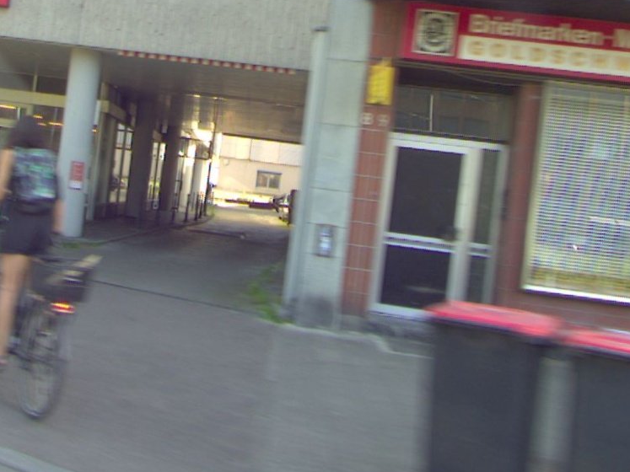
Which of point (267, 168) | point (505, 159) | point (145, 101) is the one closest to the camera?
point (505, 159)

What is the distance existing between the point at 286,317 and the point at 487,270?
2.45 metres

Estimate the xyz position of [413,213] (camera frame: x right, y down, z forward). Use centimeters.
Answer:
(113, -27, 1021)

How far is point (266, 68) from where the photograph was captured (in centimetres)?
1515

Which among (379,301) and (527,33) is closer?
(527,33)

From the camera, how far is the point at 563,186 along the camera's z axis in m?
9.96

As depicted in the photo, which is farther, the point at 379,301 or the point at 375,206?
the point at 379,301

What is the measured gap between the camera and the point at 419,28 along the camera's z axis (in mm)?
9227

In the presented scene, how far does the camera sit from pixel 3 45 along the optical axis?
15581 millimetres

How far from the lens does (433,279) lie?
1024cm

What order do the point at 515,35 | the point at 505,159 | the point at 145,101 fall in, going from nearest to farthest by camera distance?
the point at 515,35, the point at 505,159, the point at 145,101

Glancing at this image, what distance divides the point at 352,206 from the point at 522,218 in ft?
5.96

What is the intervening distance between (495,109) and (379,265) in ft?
9.21

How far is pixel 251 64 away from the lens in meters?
15.0

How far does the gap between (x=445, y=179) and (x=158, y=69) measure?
8.45 m

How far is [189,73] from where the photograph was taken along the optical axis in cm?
1688

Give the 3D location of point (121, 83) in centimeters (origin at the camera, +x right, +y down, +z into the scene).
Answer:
(-474, -362, 1982)

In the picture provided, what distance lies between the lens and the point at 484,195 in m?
10.2

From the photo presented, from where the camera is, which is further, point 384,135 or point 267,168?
point 267,168

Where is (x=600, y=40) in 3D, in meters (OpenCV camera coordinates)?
(2.98, -2.01, 9.34)

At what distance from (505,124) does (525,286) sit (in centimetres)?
220

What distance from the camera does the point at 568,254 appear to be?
33.3 feet

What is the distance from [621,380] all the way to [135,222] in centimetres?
2020
